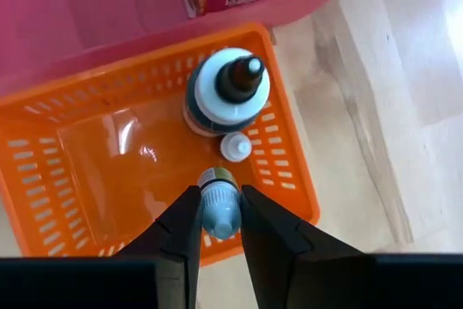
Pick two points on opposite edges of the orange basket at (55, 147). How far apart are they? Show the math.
Physical size ≈ 14.9 cm
Opposite edges: (3, 203), (293, 120)
Apparent size = √((293 − 3)² + (203 − 120)²) = 302 px
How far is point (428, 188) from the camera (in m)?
0.21
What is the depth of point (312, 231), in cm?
6.9
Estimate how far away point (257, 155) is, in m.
0.19
